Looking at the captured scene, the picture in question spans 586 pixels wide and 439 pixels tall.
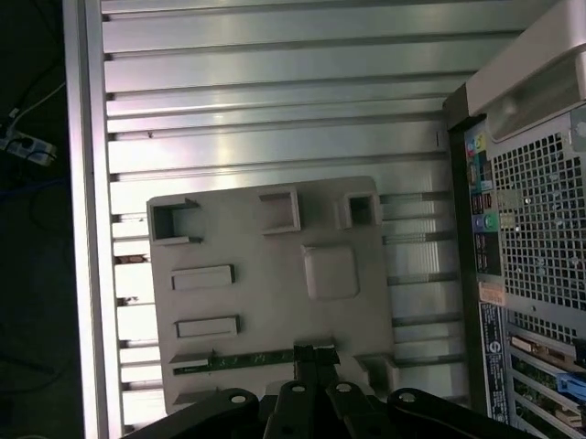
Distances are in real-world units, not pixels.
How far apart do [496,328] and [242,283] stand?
0.238 meters

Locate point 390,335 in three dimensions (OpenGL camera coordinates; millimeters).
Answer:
(93, -104, -341)

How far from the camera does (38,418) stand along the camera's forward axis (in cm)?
113.8

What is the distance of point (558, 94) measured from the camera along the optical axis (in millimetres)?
217

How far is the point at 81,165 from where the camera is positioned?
345 millimetres

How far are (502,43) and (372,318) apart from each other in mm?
301

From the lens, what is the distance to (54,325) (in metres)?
1.143

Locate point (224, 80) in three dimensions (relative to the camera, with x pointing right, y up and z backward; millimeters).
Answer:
(-65, 142, -353)

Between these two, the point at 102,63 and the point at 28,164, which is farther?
the point at 28,164

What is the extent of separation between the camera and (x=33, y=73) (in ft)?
3.849

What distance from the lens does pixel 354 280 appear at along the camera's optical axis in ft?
0.664

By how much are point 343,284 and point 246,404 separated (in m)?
0.107

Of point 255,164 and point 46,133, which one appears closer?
point 255,164

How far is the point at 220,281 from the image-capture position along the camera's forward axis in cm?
32.8

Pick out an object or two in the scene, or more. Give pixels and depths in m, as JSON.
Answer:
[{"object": "ribbed metal table", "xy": [276, 91], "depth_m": 0.354}, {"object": "grey fixture plate", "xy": [276, 303], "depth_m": 0.337}]

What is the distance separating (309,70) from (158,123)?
0.156m

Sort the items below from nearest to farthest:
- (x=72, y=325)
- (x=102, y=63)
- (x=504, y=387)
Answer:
(x=504, y=387), (x=102, y=63), (x=72, y=325)

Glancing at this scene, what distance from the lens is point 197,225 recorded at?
0.339 m
